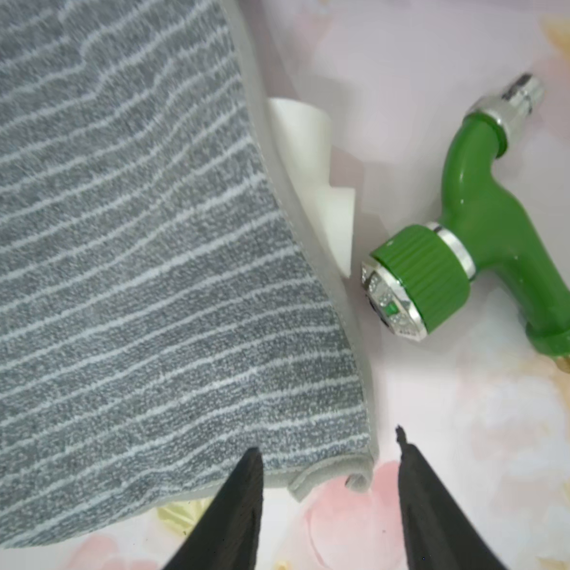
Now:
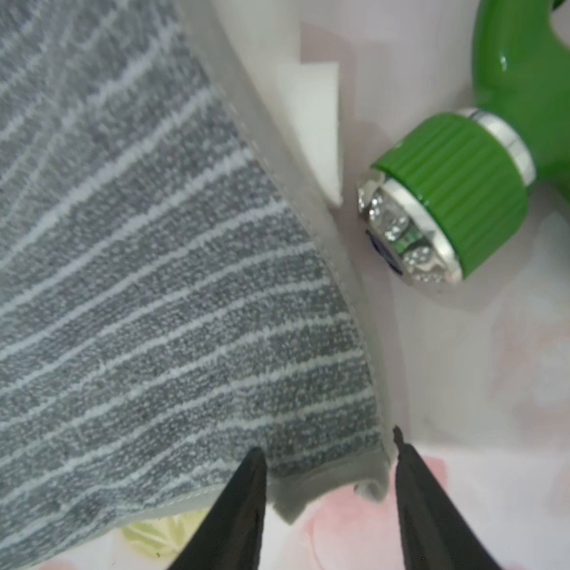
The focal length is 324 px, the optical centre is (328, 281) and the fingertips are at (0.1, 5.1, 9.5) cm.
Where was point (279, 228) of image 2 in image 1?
[309, 291]
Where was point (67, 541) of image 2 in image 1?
[121, 513]
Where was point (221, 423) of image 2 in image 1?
[248, 426]
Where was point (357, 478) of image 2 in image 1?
[350, 471]
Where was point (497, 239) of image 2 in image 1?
[449, 311]
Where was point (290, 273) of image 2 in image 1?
[312, 320]
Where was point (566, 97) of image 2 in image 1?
[498, 218]
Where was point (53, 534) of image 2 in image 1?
[113, 505]
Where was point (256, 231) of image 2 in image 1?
[292, 291]
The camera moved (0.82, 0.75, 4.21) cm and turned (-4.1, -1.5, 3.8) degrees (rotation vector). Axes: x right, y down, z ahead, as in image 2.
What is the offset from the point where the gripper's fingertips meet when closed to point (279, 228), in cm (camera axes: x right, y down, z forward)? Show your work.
Same point in image 1: (309, 291)
Lens distortion: small, but non-square pixels can throw off triangulation
Depth ≈ 8.3 cm
Right of the camera = (x - centre x) * depth / focal length = (279 - 328) * 8.3 / 324 = -1.3 cm
Down from the camera = (y - centre y) * depth / focal length = (228 - 281) * 8.3 / 324 = -1.4 cm
Offset = (right, down, depth) - fingertips = (-1.3, -1.4, 8.3) - (0.1, 5.1, 9.5) = (-1.4, -6.5, -1.2) cm
Would closing now pinch that exact spot? no
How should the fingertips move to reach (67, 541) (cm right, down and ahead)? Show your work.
Same point in image 1: (121, 513)
Lens distortion: small
Without the rotation = (121, 513) rotated by (4.1, 1.5, -3.8) degrees = (156, 488)
Parallax in x = 156 - 67 = 89 px
Pixels from centre = 156 - 328 = -172 px
Depth = (focal length * move right - pixels from centre * move ahead) / parallax = (324 * 0.82 - (-172) * 4.21) / 89 = (265.68 - (-724.12)) / 89 = 989.8 / 89 = 11.1 cm
Right of the camera ≈ -9.0 cm
Down from the camera ≈ 8.3 cm
Offset = (right, down, depth) - fingertips = (-9.0, 8.3, 11.1) - (0.1, 5.1, 9.5) = (-9.1, 3.2, 1.6) cm
Would closing now pinch that exact spot? no
